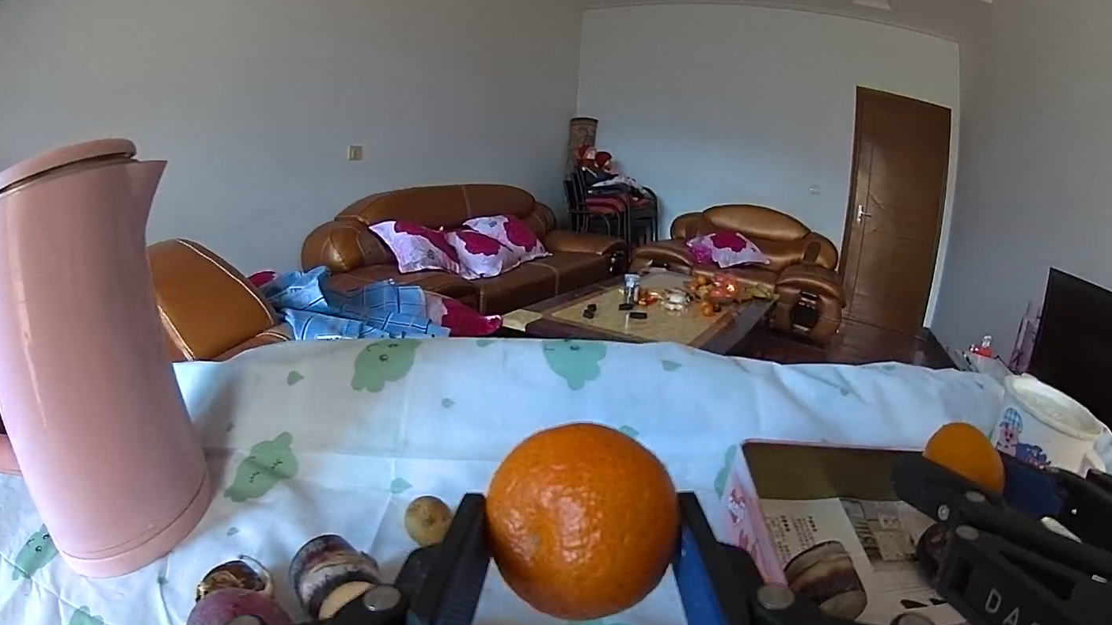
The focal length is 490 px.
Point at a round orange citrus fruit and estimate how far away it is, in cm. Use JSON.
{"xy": [582, 504], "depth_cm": 9.7}
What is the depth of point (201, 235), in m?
1.722
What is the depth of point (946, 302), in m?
3.170
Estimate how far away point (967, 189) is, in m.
2.726
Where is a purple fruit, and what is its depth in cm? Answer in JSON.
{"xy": [207, 618], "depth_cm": 12.3}
